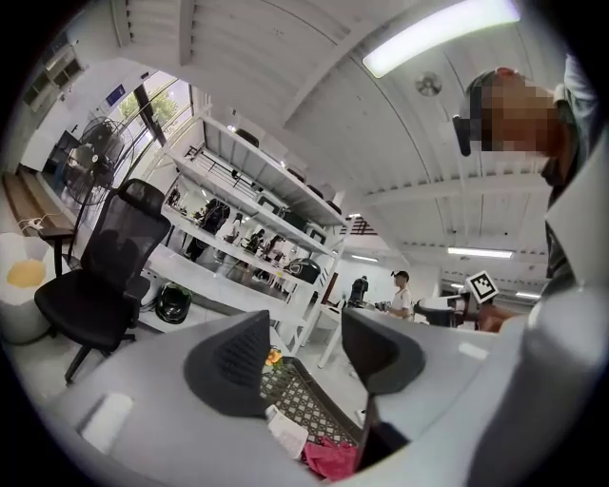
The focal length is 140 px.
**Question:** what depth is point (x=333, y=243) at
a) 1.92 meters b) 3.54 meters c) 6.53 meters
**Answer:** a) 1.92 meters

**Question:** Could you tell me how far apart point (x=219, y=156) and point (x=277, y=192) really are?
a) 0.85 meters b) 4.45 meters c) 1.48 meters d) 2.57 meters
**Answer:** a) 0.85 meters

**Question:** What's the distance to point (x=330, y=143) from the camera position?
a) 1.86 meters b) 1.02 meters
**Answer:** a) 1.86 meters

**Question:** Point (x=422, y=291) vs point (x=219, y=156): is the first one nearer the camera?
a) No b) Yes
**Answer:** a) No

**Question:** the depth at point (x=409, y=168)?
a) 2.87 meters b) 5.04 meters c) 0.93 meters d) 1.64 meters
**Answer:** d) 1.64 meters

**Question:** Give me the range from the camera to point (x=255, y=216).
a) 0.52 meters b) 0.91 meters c) 0.30 meters d) 1.57 meters
**Answer:** d) 1.57 meters

